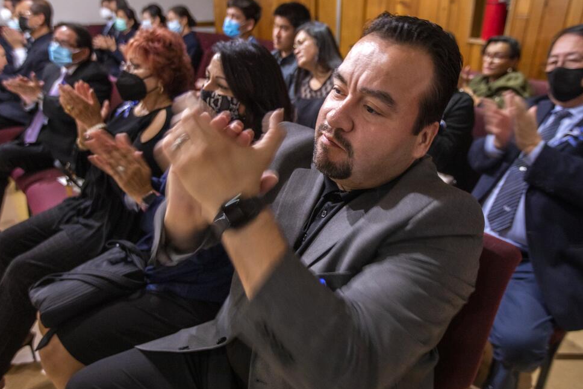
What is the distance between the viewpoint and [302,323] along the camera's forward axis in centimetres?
58

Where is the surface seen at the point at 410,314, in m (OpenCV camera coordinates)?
(0.19, 0.19, 0.62)

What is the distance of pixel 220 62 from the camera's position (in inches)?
61.4

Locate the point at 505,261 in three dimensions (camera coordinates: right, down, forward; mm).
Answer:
(462, 143, 843)

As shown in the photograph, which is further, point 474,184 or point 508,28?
point 508,28

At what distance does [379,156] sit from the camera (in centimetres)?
79

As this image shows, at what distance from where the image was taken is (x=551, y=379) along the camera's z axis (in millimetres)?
1632

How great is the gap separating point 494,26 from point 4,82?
11.3 ft

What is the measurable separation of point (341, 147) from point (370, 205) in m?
0.13

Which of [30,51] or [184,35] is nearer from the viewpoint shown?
[30,51]

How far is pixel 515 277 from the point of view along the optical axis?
147 centimetres

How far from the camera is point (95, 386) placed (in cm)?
103

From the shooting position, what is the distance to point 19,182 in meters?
2.42

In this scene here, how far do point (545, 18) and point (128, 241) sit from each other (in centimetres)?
293

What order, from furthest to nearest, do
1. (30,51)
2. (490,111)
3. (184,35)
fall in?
(184,35)
(30,51)
(490,111)

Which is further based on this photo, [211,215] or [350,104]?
[350,104]

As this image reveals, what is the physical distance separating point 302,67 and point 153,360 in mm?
2155

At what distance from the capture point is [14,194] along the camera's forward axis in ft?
10.7

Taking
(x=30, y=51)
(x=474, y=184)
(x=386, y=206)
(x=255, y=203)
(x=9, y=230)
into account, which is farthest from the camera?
(x=30, y=51)

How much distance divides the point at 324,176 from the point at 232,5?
3.24 meters

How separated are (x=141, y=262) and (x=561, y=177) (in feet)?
4.57

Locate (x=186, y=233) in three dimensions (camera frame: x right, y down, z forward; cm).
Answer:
(-26, 9, 100)

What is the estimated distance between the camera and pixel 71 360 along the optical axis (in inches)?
47.7
